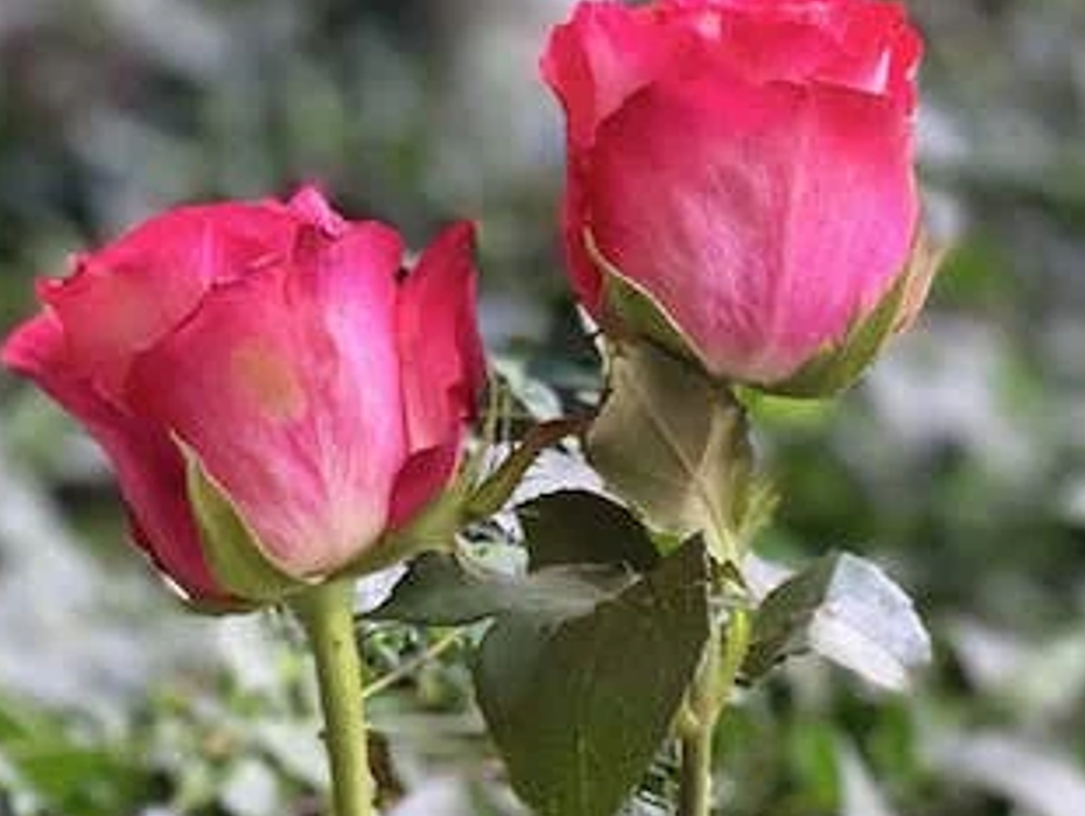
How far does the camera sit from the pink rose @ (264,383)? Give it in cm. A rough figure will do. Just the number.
49

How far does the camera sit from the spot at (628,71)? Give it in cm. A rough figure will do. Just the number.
51

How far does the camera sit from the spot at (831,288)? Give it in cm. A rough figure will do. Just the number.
51

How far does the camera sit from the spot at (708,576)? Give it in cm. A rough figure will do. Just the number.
52

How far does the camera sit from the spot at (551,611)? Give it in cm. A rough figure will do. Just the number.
52

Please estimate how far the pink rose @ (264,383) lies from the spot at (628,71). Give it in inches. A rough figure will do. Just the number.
2

